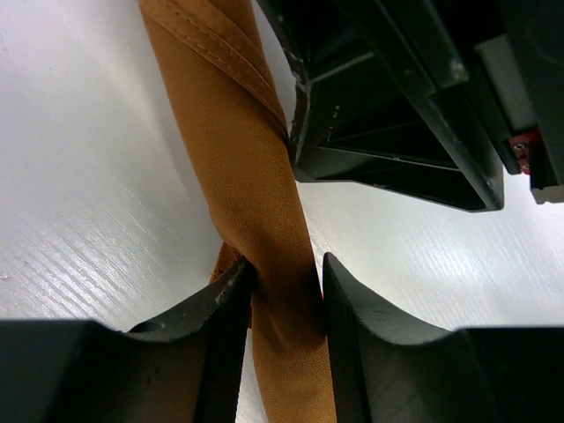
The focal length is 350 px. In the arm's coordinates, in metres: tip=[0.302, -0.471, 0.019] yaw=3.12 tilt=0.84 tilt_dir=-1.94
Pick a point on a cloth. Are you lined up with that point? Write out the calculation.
Cloth: pixel (204, 40)
Going straight down, the gripper lands at: (283, 256)
Error right in the image ≈ -0.033 m
Error up in the image ≈ 0.079 m
Image right, in the arm's axes = (cos(yaw), sin(yaw)) = (cos(3.12), sin(3.12)) = (-1.000, 0.022)
Image up, in the arm's axes = (-sin(yaw), cos(yaw)) = (-0.022, -1.000)
Move = error right × image right + error up × image up = -0.033 × (-1.000, 0.022) + 0.079 × (-0.022, -1.000) = (0.031, -0.080) m
New position = tip + move = (0.302, -0.471) + (0.031, -0.080) = (0.333, -0.551) m
Distance to move = √(0.031² + (-0.080)²) = 0.086 m
Lined up (within 0.02 m)? 0.086 ≥ 0.02, so no
